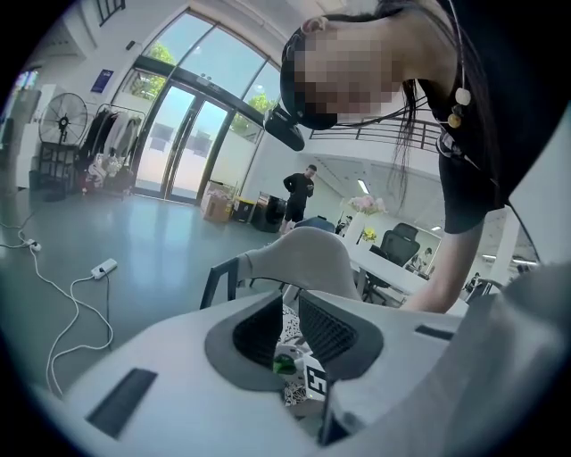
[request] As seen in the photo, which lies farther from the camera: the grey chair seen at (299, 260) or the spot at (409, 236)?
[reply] The spot at (409, 236) is deeper.
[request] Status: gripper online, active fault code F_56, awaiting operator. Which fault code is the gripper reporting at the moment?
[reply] The gripper is reporting fault code F_56.
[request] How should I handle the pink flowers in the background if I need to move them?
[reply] Lift them gently and keep them upright so the petals don't get crushed.
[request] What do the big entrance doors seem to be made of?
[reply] Glass panes in metal frames
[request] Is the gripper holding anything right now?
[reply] It seems to have a small, mostly white item with black print and a bit of green between its black ridged fingers.
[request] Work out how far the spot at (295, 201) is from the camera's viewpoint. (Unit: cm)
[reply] 264 centimeters, roughly.
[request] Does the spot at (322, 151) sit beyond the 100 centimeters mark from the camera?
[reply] Yes.
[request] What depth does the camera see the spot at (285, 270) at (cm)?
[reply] Around 52 centimeters.
